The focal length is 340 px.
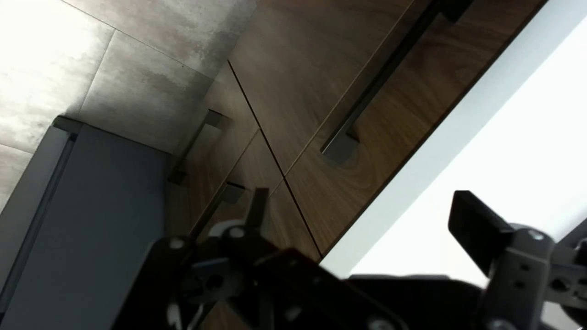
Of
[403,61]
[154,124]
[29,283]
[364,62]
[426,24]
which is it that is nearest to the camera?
[426,24]

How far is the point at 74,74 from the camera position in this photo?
94.5cm

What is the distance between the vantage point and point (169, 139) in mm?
1141

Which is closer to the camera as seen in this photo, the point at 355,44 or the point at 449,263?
the point at 449,263

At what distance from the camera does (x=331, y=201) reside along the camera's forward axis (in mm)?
394

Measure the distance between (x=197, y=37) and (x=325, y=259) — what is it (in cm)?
85.5

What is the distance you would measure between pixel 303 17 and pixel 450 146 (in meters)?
0.454

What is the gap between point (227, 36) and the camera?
3.325 ft

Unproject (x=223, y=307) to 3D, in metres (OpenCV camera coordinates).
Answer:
(-0.113, 0.217, 0.518)

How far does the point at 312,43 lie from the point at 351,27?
0.095m

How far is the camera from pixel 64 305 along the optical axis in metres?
0.589

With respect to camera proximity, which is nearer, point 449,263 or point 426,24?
point 426,24

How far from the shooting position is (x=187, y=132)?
1.050m

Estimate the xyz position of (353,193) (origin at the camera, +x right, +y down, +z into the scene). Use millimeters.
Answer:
(63, 29, 369)

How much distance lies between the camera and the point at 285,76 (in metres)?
0.608

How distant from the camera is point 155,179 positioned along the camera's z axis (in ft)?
3.338

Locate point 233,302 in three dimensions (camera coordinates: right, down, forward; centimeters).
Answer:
(-2.1, 4.6, 11.3)

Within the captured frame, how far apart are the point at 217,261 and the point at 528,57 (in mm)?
285

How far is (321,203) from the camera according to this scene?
40.8 cm

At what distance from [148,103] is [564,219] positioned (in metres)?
1.051

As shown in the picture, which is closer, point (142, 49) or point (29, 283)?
point (29, 283)

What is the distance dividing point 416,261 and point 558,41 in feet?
0.758

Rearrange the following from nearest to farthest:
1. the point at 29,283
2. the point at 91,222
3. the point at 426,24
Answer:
the point at 426,24, the point at 29,283, the point at 91,222
